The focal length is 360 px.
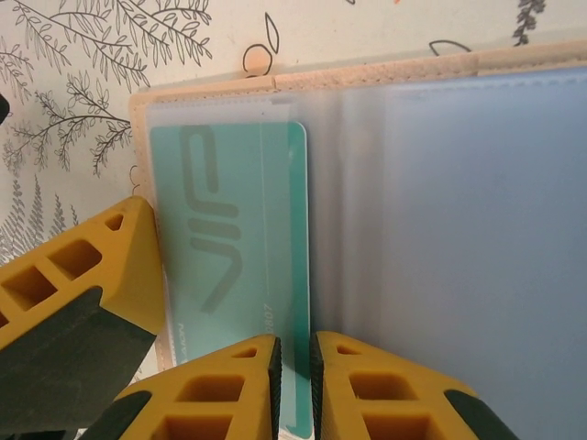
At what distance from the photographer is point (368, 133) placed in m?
0.077

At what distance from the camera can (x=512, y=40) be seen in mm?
63

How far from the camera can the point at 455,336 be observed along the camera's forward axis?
0.251 ft

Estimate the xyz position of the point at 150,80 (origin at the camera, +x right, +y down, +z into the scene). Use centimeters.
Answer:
(-4.5, -4.4, 11.3)

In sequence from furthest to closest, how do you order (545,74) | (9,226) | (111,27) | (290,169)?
(9,226) → (111,27) → (290,169) → (545,74)

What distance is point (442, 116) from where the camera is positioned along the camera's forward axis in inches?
2.76

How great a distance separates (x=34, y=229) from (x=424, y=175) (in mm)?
194

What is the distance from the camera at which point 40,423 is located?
8.6cm

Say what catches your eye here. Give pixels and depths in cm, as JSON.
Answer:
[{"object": "teal credit card", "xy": [229, 238], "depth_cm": 10.3}, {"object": "card holder", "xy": [440, 229], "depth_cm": 7.2}]

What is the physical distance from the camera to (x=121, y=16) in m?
0.113

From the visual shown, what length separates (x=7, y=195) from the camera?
0.190 metres

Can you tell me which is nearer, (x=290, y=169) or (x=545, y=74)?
(x=545, y=74)

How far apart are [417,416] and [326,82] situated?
69 mm

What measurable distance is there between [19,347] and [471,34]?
0.109 meters

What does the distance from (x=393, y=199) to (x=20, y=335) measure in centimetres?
8.4

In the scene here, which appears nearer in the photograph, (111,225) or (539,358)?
(539,358)

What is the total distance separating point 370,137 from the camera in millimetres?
77

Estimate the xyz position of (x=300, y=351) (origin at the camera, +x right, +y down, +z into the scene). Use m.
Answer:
(0.002, 0.036, 0.098)
